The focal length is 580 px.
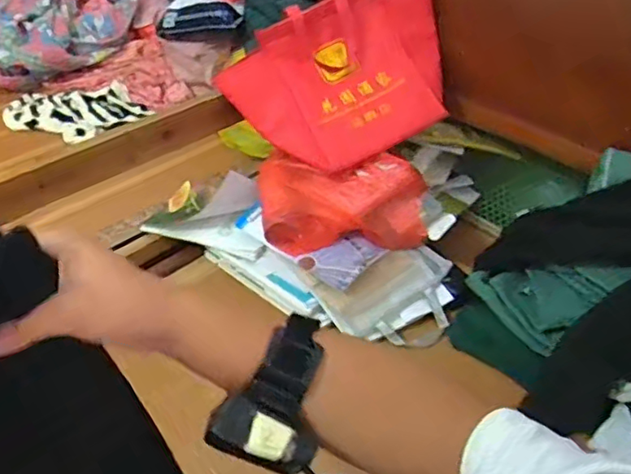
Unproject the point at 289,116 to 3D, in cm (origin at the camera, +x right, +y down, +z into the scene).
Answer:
(-4.7, -21.4, 102.3)

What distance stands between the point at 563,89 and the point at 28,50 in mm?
1229

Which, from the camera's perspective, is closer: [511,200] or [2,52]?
[511,200]

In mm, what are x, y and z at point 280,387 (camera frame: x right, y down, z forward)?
(-24, 100, 385)

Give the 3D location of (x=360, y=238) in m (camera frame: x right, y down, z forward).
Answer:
(0.078, 0.002, 1.009)

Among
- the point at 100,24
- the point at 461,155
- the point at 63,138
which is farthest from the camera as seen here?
the point at 100,24

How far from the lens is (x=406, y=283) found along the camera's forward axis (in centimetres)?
100.3

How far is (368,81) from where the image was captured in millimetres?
1036

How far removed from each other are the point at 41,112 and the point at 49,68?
0.498ft

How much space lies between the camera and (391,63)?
1073 mm

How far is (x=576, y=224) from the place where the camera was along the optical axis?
94.4cm

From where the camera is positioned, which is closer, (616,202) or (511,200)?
(616,202)

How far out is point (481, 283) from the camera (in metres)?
0.984

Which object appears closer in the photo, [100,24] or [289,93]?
[289,93]

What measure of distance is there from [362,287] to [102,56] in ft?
3.285

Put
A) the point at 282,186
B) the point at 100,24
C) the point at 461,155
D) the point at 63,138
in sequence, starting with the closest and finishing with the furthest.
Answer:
1. the point at 282,186
2. the point at 461,155
3. the point at 63,138
4. the point at 100,24

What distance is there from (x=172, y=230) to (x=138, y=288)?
0.759m

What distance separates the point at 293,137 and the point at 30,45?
0.845 m

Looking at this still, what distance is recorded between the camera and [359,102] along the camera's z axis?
101.6cm

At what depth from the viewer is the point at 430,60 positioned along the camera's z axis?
3.486ft

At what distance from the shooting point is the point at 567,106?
0.963 m

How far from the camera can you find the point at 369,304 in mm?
967

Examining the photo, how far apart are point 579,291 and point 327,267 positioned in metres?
0.389
